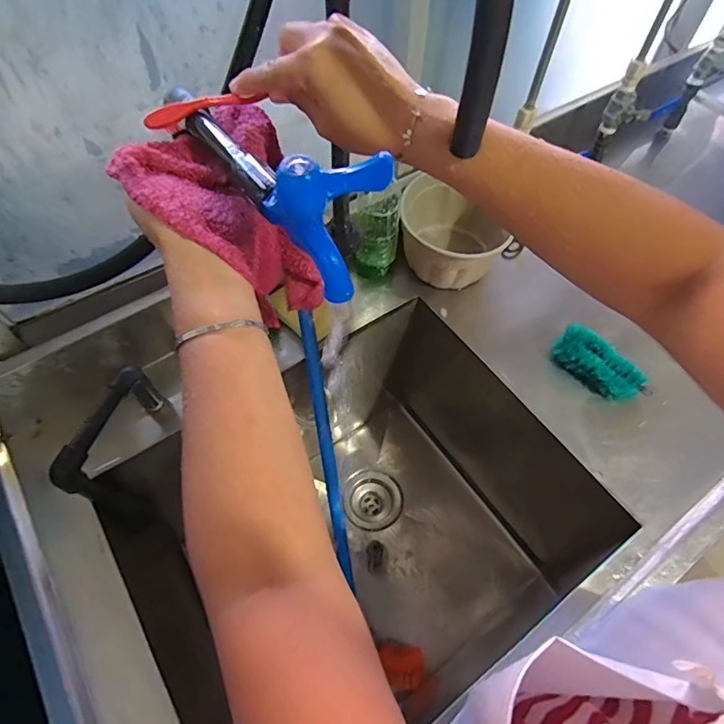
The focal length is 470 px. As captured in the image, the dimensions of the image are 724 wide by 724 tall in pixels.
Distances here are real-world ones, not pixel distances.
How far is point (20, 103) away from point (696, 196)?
1.16m

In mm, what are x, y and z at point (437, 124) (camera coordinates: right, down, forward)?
(51, -161, 320)

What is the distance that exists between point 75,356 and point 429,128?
1.671 feet

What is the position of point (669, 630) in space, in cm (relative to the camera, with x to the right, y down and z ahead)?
(17.7, 15.5, 27.3)

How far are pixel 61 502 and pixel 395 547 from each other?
55.4 centimetres

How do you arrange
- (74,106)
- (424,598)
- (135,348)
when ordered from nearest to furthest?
(74,106) → (135,348) → (424,598)

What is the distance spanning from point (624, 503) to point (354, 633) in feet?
1.52

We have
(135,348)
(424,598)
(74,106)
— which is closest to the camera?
(74,106)

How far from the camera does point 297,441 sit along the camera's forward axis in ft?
1.05

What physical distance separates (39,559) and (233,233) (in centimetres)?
46.6

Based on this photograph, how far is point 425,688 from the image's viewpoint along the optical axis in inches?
30.23

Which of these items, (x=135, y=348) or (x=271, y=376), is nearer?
(x=271, y=376)

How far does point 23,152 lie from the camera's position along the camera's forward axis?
1.725 feet

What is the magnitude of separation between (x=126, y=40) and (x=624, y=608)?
2.285ft

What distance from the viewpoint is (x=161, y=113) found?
35.2cm

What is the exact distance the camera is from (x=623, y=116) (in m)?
0.79

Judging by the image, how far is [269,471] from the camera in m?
0.29

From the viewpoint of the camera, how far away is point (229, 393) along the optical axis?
292 mm

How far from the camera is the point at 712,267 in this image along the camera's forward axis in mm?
284

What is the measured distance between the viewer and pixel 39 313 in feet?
2.22

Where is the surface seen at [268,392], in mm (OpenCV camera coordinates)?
(-62, 20, 314)

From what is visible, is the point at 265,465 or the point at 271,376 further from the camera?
the point at 271,376

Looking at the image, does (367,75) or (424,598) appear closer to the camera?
(367,75)
